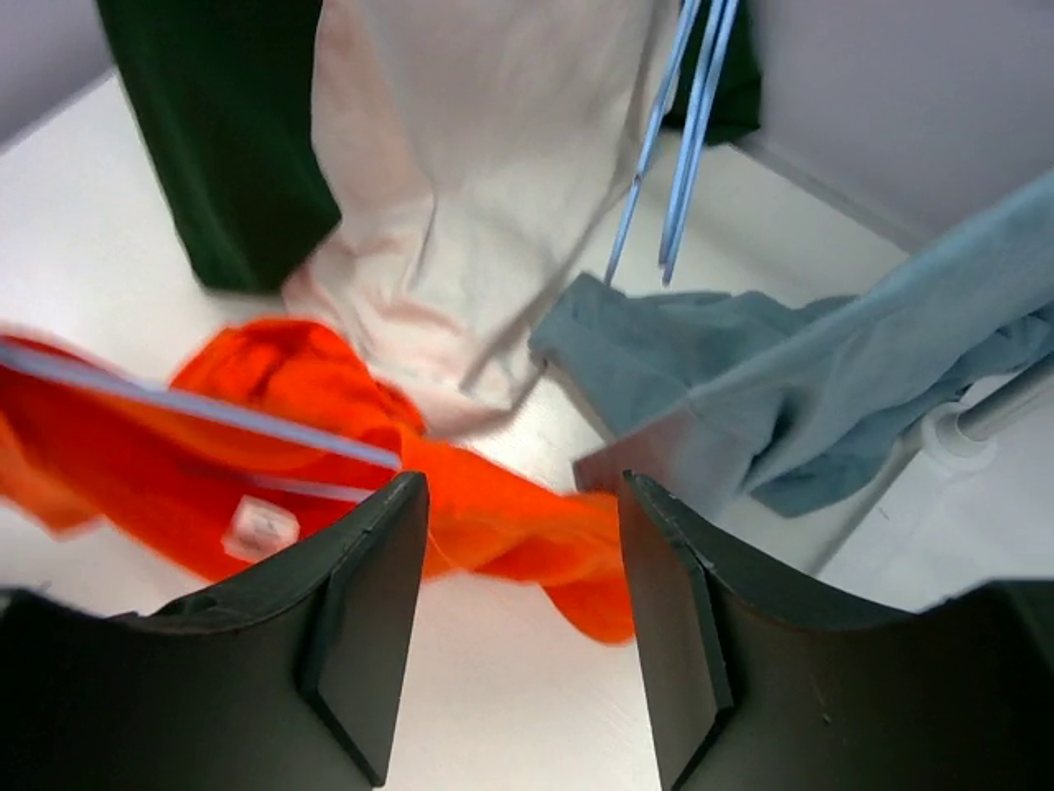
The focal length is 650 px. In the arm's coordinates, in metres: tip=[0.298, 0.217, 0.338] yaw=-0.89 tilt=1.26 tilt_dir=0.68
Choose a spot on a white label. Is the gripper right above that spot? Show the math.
White label: at (265, 528)
Going straight down, the gripper lands at: (523, 577)
Gap right in the image: about -0.110 m
Gap up in the image: about 0.016 m
Image right, in the arm's axes = (cos(yaw), sin(yaw)) = (cos(-0.89), sin(-0.89)) = (0.629, -0.777)
Image up, in the arm's axes = (-sin(yaw), cos(yaw)) = (0.777, 0.629)
Move = gap right * image right + gap up * image up = -0.110 * (0.629, -0.777) + 0.016 * (0.777, 0.629) = (-0.057, 0.096) m
New position = tip + move = (0.298, 0.217) + (-0.057, 0.096) = (0.241, 0.313) m
Distance to move = sqrt((-0.057)^2 + 0.096^2) = 0.112 m
Lined up (within 0.02 m)? 0.112 >= 0.02, so no
